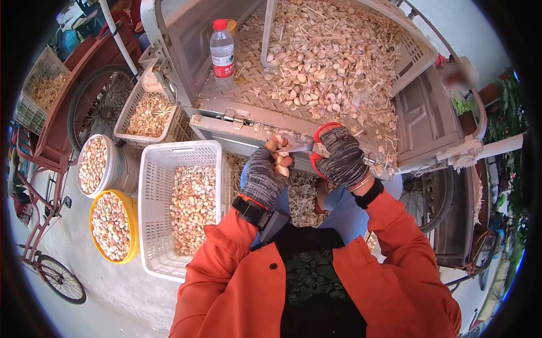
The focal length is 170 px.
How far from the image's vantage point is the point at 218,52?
0.354m

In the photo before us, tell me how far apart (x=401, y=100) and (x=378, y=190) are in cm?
57.1

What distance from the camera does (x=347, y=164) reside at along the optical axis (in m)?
0.303

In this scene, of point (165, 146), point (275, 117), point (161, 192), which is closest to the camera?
point (275, 117)

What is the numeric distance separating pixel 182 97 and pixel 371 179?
1.688 feet

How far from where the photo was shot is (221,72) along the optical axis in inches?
16.91

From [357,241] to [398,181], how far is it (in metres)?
0.800

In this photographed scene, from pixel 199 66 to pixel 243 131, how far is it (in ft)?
0.875

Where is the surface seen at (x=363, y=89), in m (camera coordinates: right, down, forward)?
(0.310, -0.283, 0.477)

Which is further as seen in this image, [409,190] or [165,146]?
[409,190]

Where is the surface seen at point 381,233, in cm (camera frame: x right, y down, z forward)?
(22.1, 12.2, 28.1)

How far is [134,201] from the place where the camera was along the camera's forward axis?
592 mm

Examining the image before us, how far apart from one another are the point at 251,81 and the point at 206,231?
466 millimetres

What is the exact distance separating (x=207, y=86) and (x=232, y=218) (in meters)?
0.429

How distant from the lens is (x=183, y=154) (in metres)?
0.700

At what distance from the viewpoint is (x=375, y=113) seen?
0.522 meters

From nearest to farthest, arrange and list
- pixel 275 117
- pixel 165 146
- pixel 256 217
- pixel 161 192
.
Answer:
pixel 256 217
pixel 275 117
pixel 165 146
pixel 161 192

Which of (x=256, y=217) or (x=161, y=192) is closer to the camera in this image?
(x=256, y=217)

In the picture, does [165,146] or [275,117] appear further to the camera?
[165,146]

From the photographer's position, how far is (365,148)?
0.516 m

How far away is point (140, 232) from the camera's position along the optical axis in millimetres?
517

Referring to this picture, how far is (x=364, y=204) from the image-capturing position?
0.315 m

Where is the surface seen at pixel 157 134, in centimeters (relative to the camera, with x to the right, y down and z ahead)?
(-57.1, -18.9, 71.7)
